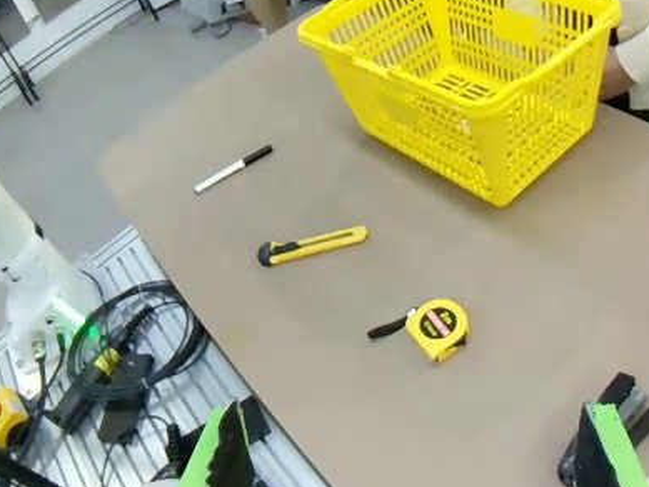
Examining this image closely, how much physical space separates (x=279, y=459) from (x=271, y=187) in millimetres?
378

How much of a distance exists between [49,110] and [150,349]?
125.78 inches

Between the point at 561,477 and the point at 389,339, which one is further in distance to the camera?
the point at 389,339

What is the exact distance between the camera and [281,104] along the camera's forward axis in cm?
101.0

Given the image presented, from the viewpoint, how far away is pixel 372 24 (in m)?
0.821

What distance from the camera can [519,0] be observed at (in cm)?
72.0

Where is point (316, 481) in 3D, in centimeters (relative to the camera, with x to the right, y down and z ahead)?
(-1.6, 29.5, 71.4)

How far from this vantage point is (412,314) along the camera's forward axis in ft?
2.044

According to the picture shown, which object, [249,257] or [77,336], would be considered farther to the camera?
[77,336]

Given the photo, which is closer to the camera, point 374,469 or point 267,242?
point 374,469

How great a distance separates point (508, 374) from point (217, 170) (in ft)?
1.861

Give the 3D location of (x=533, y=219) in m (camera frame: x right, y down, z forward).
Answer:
(0.242, -0.028, 0.675)

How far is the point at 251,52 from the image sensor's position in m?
1.177

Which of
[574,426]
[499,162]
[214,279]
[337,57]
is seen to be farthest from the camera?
[214,279]

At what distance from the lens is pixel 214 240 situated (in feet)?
2.742

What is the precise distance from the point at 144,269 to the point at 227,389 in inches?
13.15

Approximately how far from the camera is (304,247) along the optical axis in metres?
0.755

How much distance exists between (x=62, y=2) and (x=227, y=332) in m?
3.934

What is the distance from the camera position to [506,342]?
1.929ft

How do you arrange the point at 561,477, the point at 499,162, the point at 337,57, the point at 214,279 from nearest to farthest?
the point at 561,477 → the point at 499,162 → the point at 337,57 → the point at 214,279

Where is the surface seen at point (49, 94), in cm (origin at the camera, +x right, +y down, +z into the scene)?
(-190.8, -99.3, 377.5)

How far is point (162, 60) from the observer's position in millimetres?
3422

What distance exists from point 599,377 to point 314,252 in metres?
0.374
